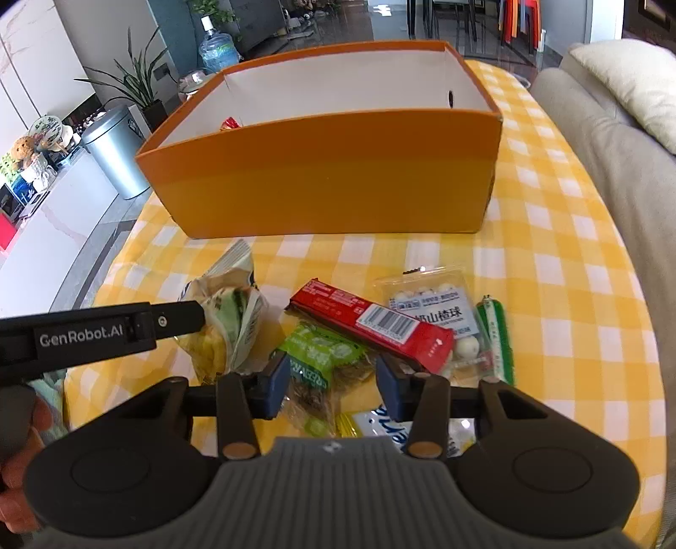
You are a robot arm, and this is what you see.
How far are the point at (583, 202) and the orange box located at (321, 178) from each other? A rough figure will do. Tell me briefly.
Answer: Straight line: 0.28 m.
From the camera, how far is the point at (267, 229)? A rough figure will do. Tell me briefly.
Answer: The depth is 0.29 m.
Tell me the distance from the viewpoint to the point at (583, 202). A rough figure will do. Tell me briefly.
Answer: It's roughly 0.26 m from the lens.
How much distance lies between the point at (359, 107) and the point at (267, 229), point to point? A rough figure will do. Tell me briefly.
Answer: Looks like 0.22 m.
